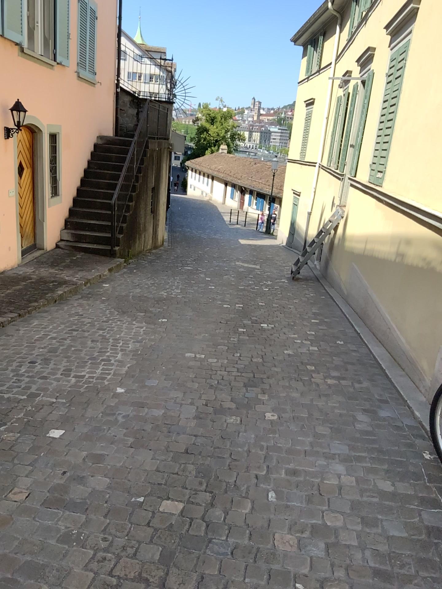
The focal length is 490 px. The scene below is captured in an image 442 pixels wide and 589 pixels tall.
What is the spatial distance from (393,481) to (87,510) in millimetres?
1539

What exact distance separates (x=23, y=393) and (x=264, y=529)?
195 cm

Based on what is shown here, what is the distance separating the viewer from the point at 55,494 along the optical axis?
230cm

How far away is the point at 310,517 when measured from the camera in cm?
224

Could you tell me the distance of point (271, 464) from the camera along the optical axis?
264cm

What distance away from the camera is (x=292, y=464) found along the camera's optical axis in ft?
8.69

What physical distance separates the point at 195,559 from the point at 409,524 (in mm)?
1003

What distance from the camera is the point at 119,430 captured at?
2.91m

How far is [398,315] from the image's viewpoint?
4.43m

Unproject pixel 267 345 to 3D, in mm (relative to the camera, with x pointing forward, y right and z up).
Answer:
(4719, 433, -503)

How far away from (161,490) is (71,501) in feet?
1.36

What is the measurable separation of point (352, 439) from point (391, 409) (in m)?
0.60

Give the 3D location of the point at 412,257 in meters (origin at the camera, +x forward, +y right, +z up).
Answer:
(4.56, 1.76, 0.33)

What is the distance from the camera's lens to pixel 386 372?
413cm

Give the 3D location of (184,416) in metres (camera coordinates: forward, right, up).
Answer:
(3.14, -0.24, -0.79)

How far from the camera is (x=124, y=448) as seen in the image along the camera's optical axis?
2.71 m

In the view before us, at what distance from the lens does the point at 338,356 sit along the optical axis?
179 inches

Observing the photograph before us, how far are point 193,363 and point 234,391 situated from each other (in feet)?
2.10
